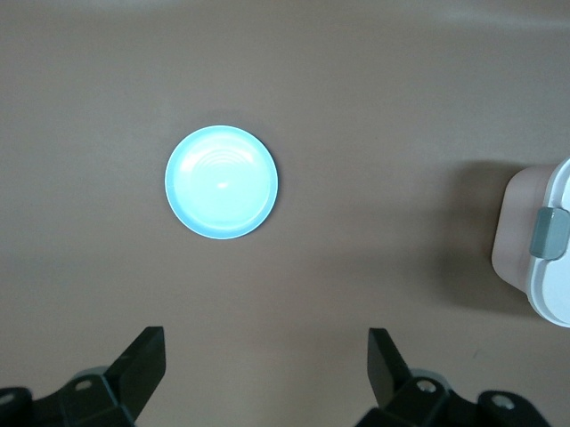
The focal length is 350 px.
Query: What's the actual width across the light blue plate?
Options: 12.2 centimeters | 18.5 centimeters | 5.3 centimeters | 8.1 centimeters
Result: 18.5 centimeters
